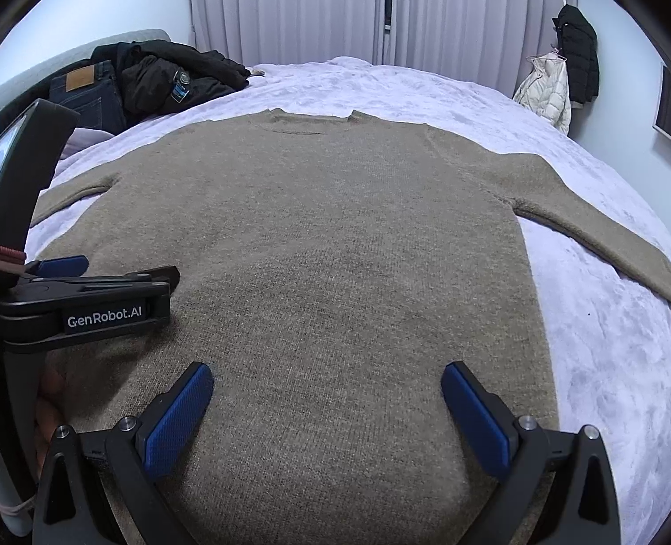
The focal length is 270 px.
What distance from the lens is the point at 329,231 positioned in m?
0.157

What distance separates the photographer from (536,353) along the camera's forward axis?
98 millimetres

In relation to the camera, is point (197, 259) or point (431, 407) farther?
point (197, 259)

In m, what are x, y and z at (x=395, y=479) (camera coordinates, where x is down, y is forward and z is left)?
(0.069, 0.071, -0.021)

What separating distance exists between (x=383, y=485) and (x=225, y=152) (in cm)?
29.8

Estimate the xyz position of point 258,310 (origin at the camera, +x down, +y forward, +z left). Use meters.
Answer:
(0.017, 0.116, 0.034)

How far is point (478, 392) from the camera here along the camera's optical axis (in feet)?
0.253

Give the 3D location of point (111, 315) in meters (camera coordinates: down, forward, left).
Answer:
(0.017, 0.084, 0.093)

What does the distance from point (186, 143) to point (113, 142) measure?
341 millimetres

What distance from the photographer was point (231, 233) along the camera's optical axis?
0.521 ft

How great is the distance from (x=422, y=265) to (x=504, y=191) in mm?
160

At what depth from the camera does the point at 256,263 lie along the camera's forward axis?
0.135 meters

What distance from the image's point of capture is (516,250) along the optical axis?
14.7cm

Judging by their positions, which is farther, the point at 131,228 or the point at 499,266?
the point at 131,228

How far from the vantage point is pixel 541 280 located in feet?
0.438

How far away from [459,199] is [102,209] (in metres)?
0.317

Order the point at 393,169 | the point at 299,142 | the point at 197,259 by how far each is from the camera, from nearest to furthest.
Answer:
the point at 197,259
the point at 393,169
the point at 299,142

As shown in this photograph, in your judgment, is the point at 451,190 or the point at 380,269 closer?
the point at 380,269

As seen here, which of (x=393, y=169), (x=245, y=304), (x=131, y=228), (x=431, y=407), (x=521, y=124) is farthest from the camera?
(x=521, y=124)

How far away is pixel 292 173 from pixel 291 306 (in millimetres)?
136

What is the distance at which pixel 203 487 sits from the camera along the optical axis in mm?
63

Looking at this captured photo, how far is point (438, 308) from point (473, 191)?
0.135 meters

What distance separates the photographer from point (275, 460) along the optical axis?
0.242 feet
